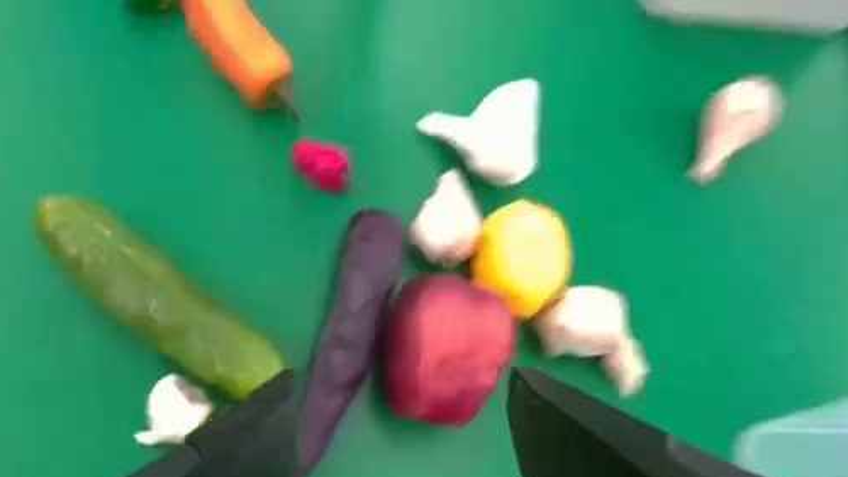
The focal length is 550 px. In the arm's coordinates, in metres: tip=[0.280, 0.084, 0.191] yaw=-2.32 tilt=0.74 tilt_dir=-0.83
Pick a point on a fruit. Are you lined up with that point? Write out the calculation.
Fruit: at (451, 330)
Going straight down, the gripper lands at: (338, 473)
Offset right in the image ≈ 0.049 m
Offset up in the image ≈ 0.060 m
Image right, in the arm's axes = (cos(yaw), sin(yaw)) = (cos(-2.32), sin(-2.32)) = (-0.681, -0.732)
Image up, in the arm's axes = (-sin(yaw), cos(yaw)) = (0.732, -0.681)
Move = offset right × image right + offset up × image up = 0.049 × (-0.681, -0.732) + 0.060 × (0.732, -0.681) = (0.011, -0.077) m
New position = tip + move = (0.280, 0.084) + (0.011, -0.077) = (0.291, 0.007) m
Distance to move = √(0.011² + (-0.077)²) = 0.078 m
Lined up (within 0.02 m)? 0.078 ≥ 0.02, so no
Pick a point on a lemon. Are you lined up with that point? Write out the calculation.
Lemon: at (523, 262)
Going straight down, the gripper lands at: (338, 473)
Offset right in the image ≈ 0.096 m
Offset up in the image ≈ 0.108 m
Image right, in the arm's axes = (cos(yaw), sin(yaw)) = (cos(-2.32), sin(-2.32)) = (-0.681, -0.732)
Image up, in the arm's axes = (-sin(yaw), cos(yaw)) = (0.732, -0.681)
Move = offset right × image right + offset up × image up = 0.096 × (-0.681, -0.732) + 0.108 × (0.732, -0.681) = (0.014, -0.144) m
New position = tip + move = (0.280, 0.084) + (0.014, -0.144) = (0.294, -0.060) m
Distance to move = √(0.014² + (-0.144)²) = 0.145 m
Lined up (within 0.02 m)? 0.145 ≥ 0.02, so no
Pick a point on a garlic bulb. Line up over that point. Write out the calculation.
Garlic bulb: at (443, 230)
Going straight down, the gripper lands at: (338, 473)
Offset right in the image ≈ 0.056 m
Offset up in the image ≈ 0.132 m
Image right, in the arm's axes = (cos(yaw), sin(yaw)) = (cos(-2.32), sin(-2.32)) = (-0.681, -0.732)
Image up, in the arm's axes = (-sin(yaw), cos(yaw)) = (0.732, -0.681)
Move = offset right × image right + offset up × image up = 0.056 × (-0.681, -0.732) + 0.132 × (0.732, -0.681) = (0.058, -0.131) m
New position = tip + move = (0.280, 0.084) + (0.058, -0.131) = (0.338, -0.047) m
Distance to move = √(0.058² + (-0.131)²) = 0.143 m
Lined up before the move (within 0.02 m)? 0.143 ≥ 0.02, so no
